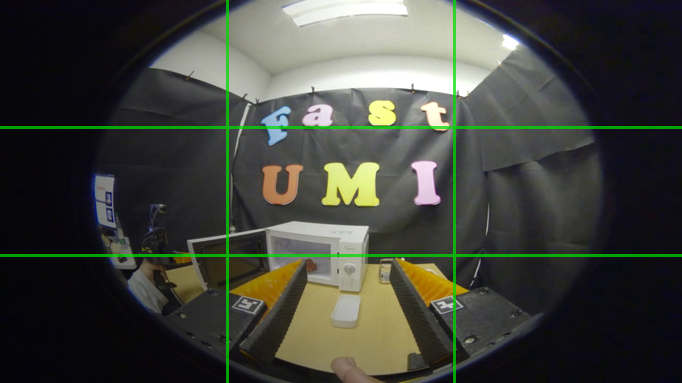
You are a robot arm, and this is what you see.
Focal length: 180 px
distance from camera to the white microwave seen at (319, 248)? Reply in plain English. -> 86.4 cm or so.
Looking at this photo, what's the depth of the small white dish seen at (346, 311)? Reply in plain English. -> Close to 38.8 cm.
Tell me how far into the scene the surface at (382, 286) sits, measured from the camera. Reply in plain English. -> Roughly 59.1 cm from the viewpoint.
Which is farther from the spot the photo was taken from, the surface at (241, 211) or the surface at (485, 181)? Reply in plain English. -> The surface at (241, 211) is deeper.
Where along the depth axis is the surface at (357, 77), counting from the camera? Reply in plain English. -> Close to 108.4 cm.
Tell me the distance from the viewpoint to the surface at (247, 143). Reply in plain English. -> That's 108.6 cm.
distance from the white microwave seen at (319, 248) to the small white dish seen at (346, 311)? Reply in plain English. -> Just about 49.9 cm.
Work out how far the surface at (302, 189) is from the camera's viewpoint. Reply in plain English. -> The surface at (302, 189) sits about 106.3 cm away.
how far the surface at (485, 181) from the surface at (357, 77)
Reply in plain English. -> Approximately 130.0 cm.
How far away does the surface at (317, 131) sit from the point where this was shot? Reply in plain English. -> Estimated at 107.4 cm.
